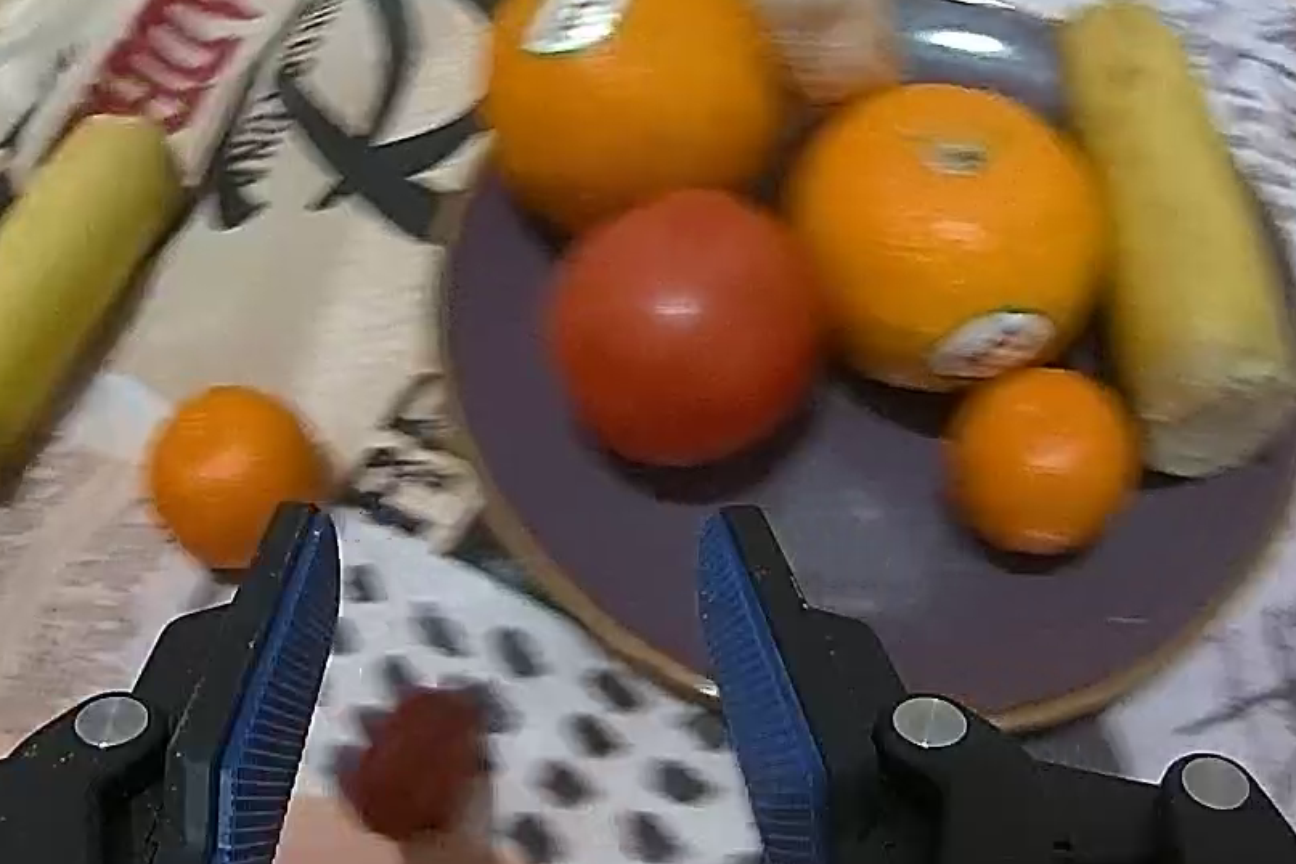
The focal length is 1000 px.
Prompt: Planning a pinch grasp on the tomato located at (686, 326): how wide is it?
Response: Around 47 mm across.

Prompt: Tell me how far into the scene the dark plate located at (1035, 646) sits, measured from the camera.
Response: Depth: 146 mm.

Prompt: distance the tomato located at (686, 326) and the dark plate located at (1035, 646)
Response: Close to 84 mm.

